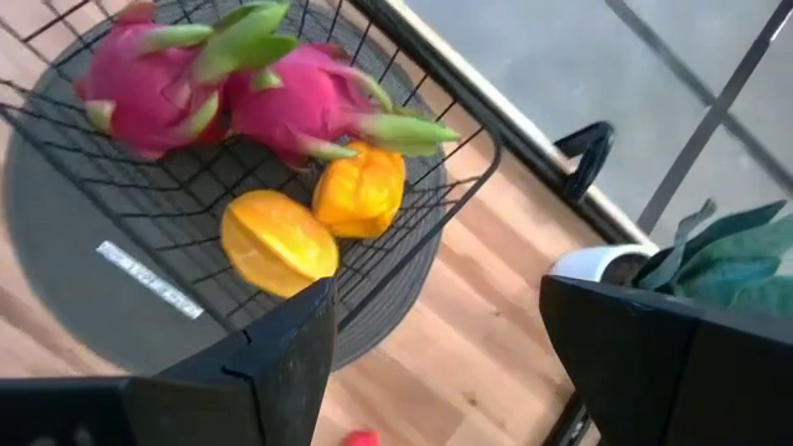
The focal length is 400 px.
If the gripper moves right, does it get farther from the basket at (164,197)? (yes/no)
yes
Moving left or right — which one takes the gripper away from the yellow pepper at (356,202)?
right
